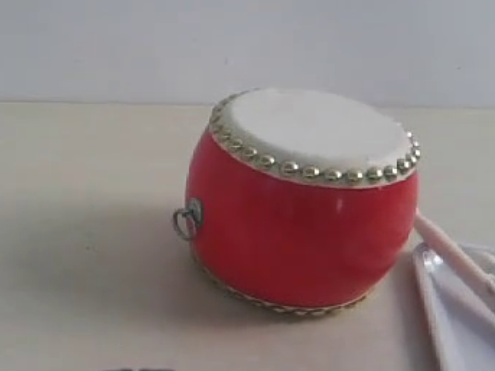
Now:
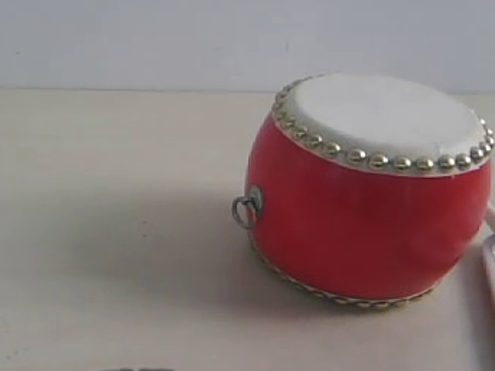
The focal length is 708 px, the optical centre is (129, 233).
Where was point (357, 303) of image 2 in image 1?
[294, 311]
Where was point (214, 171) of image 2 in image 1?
[156, 183]
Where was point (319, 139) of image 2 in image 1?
[254, 151]
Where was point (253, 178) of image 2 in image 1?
[192, 190]
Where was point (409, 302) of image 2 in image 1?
[344, 309]
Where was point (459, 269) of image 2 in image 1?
[391, 276]
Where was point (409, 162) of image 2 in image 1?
[339, 174]
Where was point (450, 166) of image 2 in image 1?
[378, 178]
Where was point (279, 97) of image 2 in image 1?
[215, 111]
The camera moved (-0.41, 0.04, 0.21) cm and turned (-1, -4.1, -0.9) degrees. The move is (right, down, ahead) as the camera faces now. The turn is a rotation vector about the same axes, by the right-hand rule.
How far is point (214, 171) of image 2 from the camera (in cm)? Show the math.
Same point in image 1: (156, 183)
Lens distortion: small
Corrected for the turn = (156, 183) rotated by (1, 4.1, 0.9) degrees = (208, 171)
Parallax in x = 208 - 214 = -6 px, too small to triangulate
Depth: about 56.1 cm
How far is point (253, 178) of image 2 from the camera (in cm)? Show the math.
Same point in image 1: (192, 190)
Lens distortion: small
Corrected for the turn = (192, 190) rotated by (1, 4.1, 0.9) degrees = (244, 179)
Parallax in x = 244 - 253 = -9 px, too small to triangulate
Depth: about 43.6 cm
